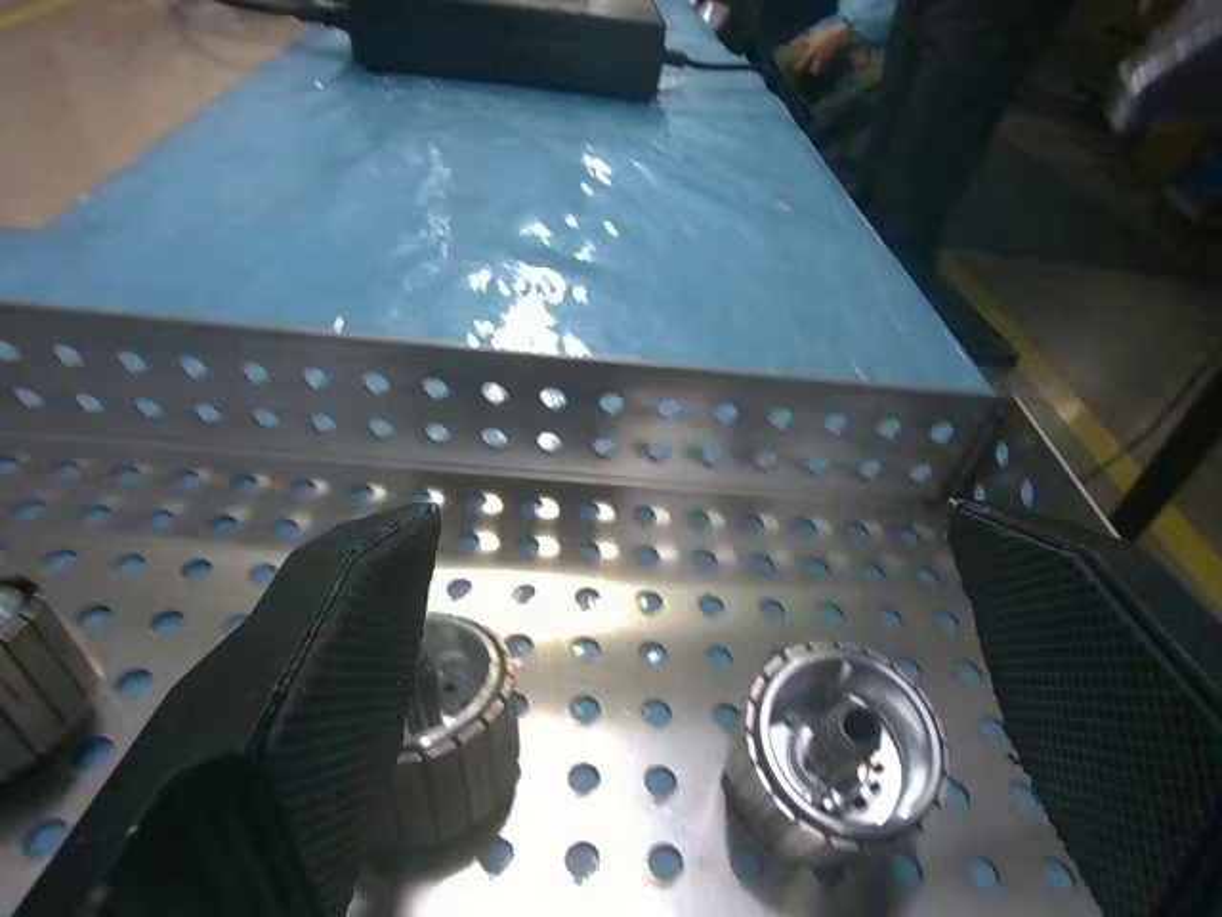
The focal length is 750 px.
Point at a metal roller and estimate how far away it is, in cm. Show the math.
Position in the image: (837, 755)
Edges: (754, 832), (908, 678)
Apparent span = √((908 − 754)² + (832 − 678)²) = 218 px
Physical span ≈ 4.0 cm
Distance from the camera = focal length × physical span ÷ apparent span = 750 × 4.0 ÷ 218 = 13.8 cm
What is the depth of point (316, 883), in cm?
6.3
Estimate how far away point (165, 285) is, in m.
0.267
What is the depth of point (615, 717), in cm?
15.6
